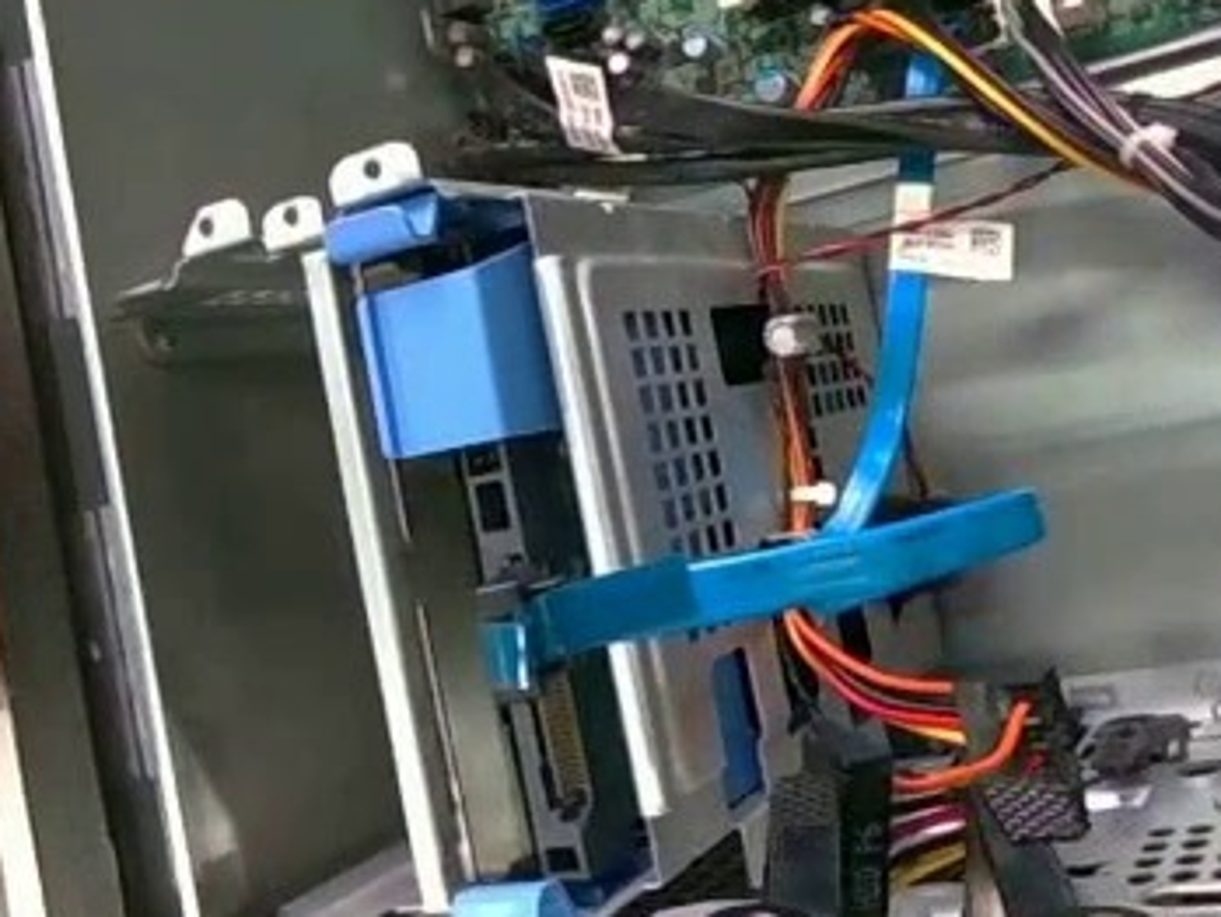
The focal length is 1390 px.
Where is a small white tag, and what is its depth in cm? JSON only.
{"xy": [582, 82], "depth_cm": 28.1}
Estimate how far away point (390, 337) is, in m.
0.22
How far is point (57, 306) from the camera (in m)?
0.23
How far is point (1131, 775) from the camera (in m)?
0.28
